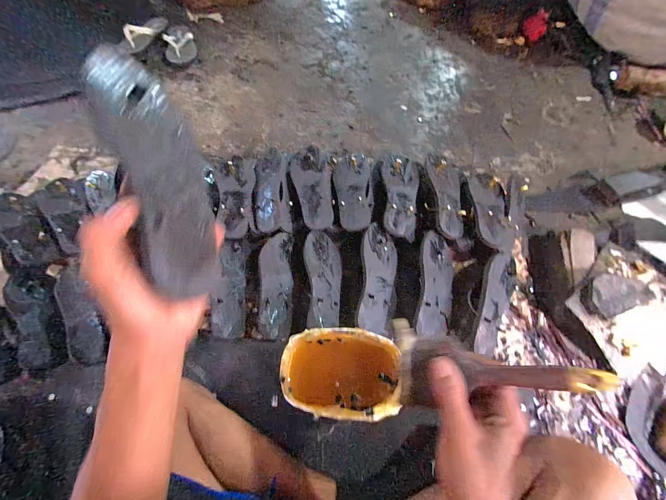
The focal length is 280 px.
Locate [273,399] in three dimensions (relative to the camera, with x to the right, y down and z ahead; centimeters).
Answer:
(-11.4, 28.5, 53.8)

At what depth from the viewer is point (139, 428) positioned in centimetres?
24.7

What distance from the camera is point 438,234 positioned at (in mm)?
655

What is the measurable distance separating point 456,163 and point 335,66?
595mm

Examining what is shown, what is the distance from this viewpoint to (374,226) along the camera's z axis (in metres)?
0.652

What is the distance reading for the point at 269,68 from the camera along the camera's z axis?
103.7cm

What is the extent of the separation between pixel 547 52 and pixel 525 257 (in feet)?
2.991

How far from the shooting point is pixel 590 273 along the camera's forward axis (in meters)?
0.568

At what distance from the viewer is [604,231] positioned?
2.267ft

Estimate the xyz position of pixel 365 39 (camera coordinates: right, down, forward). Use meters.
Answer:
(0.125, -0.813, 1.092)

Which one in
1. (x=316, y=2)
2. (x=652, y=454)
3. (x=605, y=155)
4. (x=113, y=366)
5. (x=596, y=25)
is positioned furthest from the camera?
(x=316, y=2)

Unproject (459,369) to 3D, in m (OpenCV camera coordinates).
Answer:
(0.124, 0.118, 0.278)

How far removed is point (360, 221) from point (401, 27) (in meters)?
0.975

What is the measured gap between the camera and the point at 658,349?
55.1cm

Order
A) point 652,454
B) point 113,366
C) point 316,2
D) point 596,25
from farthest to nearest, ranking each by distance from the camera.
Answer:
1. point 316,2
2. point 596,25
3. point 652,454
4. point 113,366

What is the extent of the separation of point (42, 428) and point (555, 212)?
123.2 centimetres

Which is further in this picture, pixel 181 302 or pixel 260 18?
pixel 260 18

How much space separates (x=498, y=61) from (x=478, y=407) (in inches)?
50.66

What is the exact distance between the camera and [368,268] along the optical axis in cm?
60.9

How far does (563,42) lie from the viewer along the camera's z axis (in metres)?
1.053

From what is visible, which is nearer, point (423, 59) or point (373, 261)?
point (373, 261)

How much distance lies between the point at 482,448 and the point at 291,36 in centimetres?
137.1

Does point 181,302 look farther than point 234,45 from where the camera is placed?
No
